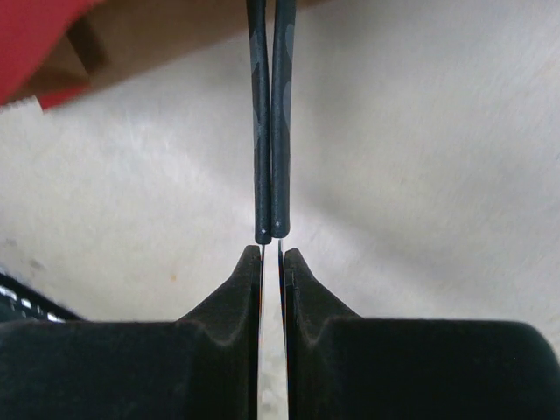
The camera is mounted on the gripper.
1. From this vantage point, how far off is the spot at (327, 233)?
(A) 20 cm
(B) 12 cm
A
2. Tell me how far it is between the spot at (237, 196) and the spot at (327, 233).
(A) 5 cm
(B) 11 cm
A
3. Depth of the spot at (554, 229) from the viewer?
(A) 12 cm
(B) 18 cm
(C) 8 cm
B
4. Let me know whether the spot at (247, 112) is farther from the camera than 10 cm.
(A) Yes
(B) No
A
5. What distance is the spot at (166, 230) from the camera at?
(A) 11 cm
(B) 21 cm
B
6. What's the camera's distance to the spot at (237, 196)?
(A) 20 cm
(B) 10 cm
A
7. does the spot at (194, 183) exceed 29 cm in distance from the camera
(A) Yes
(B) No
B
